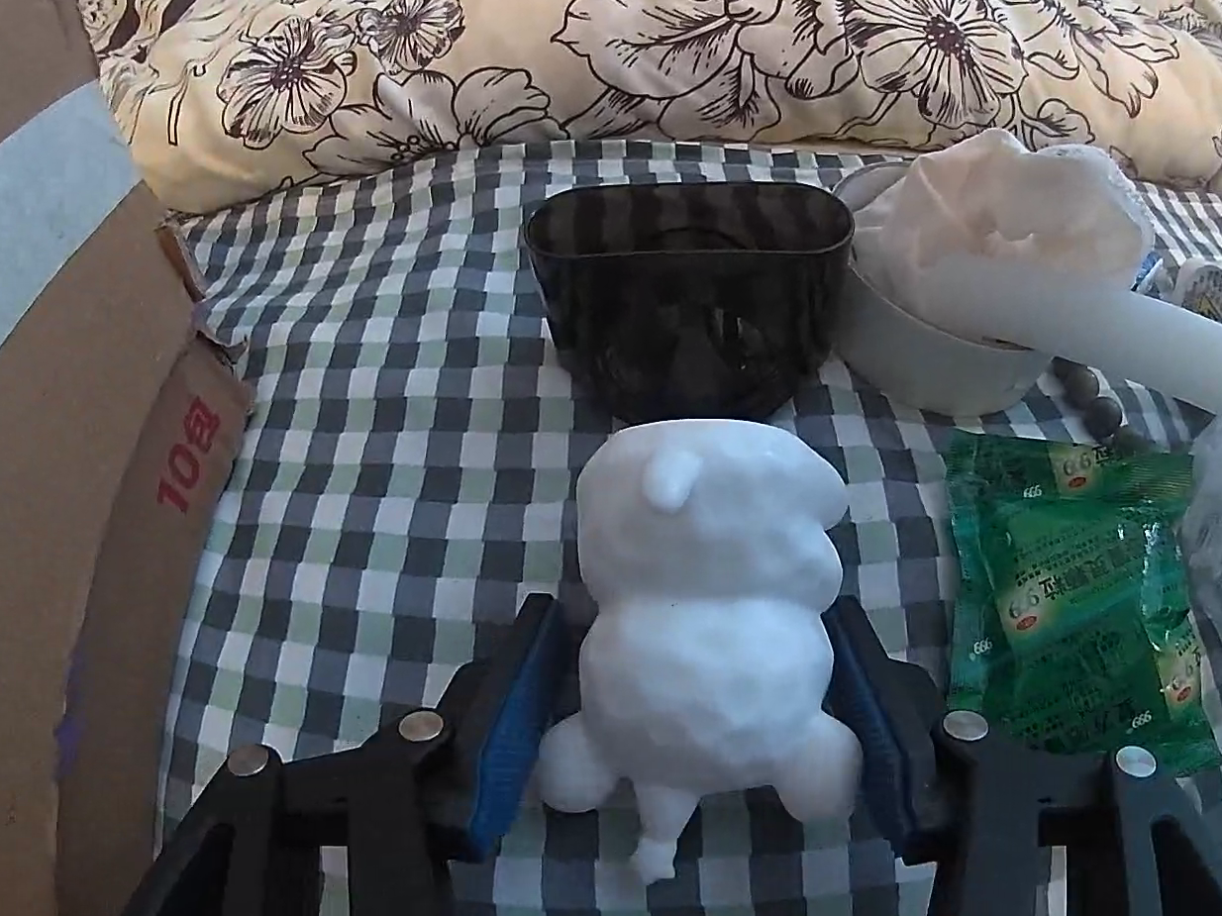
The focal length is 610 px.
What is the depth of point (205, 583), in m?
0.119
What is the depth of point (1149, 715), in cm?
9.1
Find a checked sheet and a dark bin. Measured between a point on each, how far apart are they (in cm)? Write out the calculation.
Checked sheet: pixel (367, 412), depth ≈ 15.1 cm
Dark bin: pixel (692, 302), depth ≈ 13.4 cm
Gap in the image plane ≈ 9.1 cm
Depth gap = 15.1 − 13.4 = 1.7 cm
Distance = √(gap in the image plane² + depth gap²) = √(9.1² + 1.7²) = 9.3 cm
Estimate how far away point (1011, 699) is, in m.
0.105
